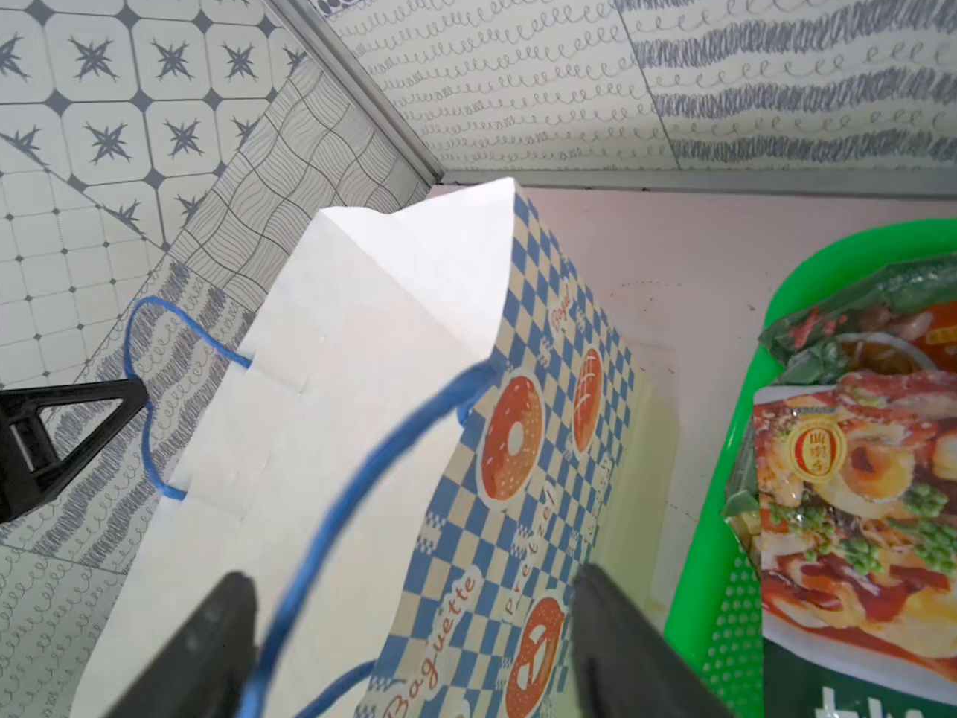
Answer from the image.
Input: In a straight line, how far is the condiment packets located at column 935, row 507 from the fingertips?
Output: That's about 24.5 cm.
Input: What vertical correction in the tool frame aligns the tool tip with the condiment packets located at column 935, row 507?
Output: Move the gripper 7.2 cm down.
